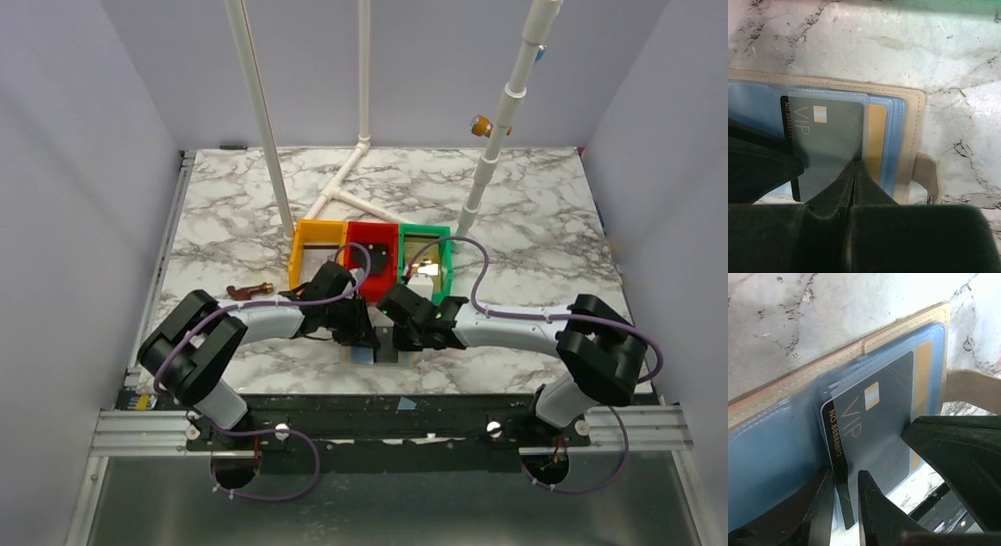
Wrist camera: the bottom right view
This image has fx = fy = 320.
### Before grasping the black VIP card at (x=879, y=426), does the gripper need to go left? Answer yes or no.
no

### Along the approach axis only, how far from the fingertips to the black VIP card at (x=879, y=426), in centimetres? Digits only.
2.0

